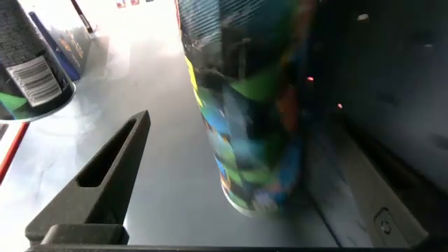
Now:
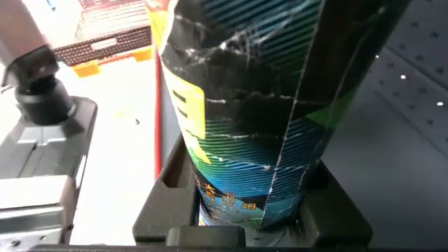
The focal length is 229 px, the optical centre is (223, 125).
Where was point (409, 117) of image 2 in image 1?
hidden
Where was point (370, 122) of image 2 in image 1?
hidden
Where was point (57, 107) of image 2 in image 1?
out of view
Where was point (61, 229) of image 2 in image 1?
out of view
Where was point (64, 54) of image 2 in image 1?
out of view
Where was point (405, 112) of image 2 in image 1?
hidden
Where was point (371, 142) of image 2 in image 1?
hidden
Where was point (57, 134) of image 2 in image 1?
out of view
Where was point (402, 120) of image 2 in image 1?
hidden
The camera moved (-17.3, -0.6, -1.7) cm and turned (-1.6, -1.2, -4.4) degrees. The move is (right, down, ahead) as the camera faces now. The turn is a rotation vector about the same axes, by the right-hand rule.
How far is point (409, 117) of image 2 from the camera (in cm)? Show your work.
Same point in image 1: hidden, so can't triangulate
Depth ≈ 27.5 cm
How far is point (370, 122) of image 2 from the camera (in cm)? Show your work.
Same point in image 1: hidden, so can't triangulate
Depth ≈ 29.1 cm
